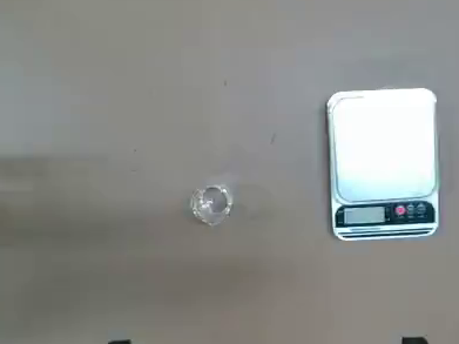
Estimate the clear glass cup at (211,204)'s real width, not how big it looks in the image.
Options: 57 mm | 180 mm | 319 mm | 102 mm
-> 57 mm
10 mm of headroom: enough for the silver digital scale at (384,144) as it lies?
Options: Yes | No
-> No
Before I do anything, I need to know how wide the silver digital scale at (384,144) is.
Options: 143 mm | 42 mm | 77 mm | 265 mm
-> 143 mm
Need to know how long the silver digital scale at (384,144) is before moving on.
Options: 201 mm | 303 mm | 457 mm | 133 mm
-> 201 mm
